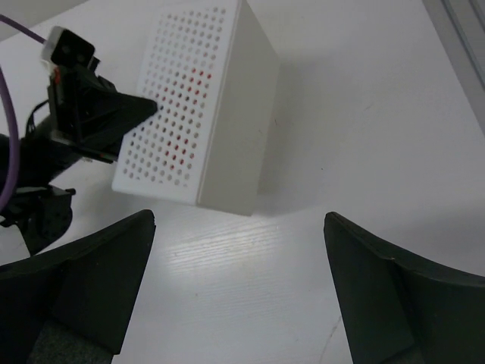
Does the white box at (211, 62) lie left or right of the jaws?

Left, no doubt.

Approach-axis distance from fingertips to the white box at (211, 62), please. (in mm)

Looks like 176 mm.

